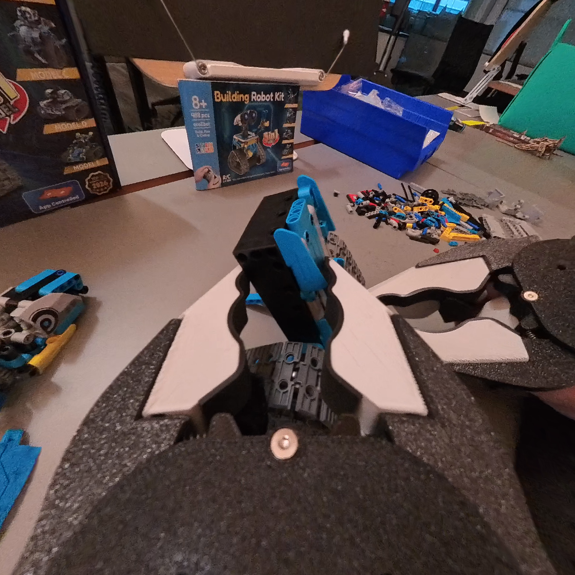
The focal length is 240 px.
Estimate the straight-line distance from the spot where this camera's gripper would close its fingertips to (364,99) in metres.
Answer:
0.60

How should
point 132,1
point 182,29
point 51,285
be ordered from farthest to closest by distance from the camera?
point 182,29
point 132,1
point 51,285

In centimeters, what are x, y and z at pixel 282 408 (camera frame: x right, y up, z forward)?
(-0.2, -5.9, 11.6)

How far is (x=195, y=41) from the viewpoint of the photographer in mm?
278

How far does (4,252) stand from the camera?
0.24m

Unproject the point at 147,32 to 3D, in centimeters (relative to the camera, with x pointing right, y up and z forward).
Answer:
(-14.8, 26.9, 25.4)

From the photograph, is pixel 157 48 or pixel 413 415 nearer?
pixel 413 415

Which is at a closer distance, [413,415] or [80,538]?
[80,538]

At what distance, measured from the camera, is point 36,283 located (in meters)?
0.19

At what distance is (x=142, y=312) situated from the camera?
22.5cm

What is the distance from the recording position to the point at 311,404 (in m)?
0.12

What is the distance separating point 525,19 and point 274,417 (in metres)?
1.70

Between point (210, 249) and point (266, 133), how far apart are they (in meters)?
0.22

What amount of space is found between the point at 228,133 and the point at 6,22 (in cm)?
20.5

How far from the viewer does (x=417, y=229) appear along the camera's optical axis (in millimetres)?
392

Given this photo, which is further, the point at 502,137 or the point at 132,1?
the point at 502,137

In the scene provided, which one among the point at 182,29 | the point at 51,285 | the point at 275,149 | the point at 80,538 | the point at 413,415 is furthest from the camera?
the point at 275,149

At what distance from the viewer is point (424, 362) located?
75mm

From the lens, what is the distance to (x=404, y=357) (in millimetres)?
76

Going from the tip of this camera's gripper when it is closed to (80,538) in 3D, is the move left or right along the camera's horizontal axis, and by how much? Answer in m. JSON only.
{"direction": "left", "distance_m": 0.034}

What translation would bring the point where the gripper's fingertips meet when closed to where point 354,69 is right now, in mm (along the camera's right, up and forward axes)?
(115, 362, 264)

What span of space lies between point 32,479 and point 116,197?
30.2 cm

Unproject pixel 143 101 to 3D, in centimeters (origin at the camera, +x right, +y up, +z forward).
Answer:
(-93.7, 121.0, 156.8)

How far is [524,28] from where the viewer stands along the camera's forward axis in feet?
3.24

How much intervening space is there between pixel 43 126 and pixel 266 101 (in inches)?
10.27

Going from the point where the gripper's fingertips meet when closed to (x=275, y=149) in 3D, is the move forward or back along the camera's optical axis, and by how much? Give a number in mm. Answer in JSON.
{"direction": "forward", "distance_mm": 251}

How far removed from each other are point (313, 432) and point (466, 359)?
96 millimetres
